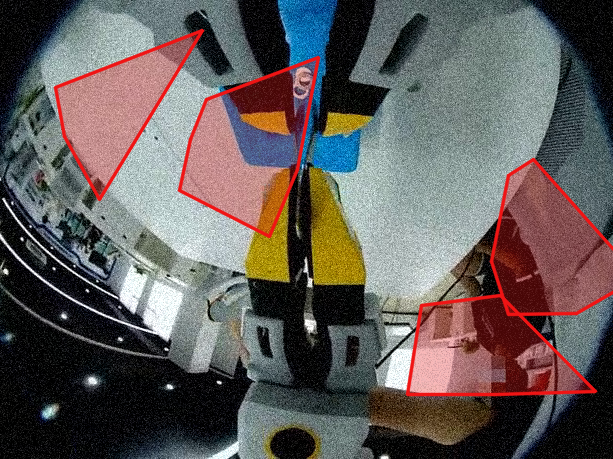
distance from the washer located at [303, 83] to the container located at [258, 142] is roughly 8.5 centimeters
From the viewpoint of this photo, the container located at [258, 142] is 21.6 centimeters away.
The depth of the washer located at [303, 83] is 16.5 centimeters.
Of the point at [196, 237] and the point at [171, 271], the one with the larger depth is the point at [171, 271].
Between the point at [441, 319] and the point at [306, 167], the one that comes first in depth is the point at [306, 167].
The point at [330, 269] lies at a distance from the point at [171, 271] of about 320.0 centimeters.
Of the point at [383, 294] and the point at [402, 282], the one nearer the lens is the point at [402, 282].
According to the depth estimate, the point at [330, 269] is 7.7 centimeters from the camera.
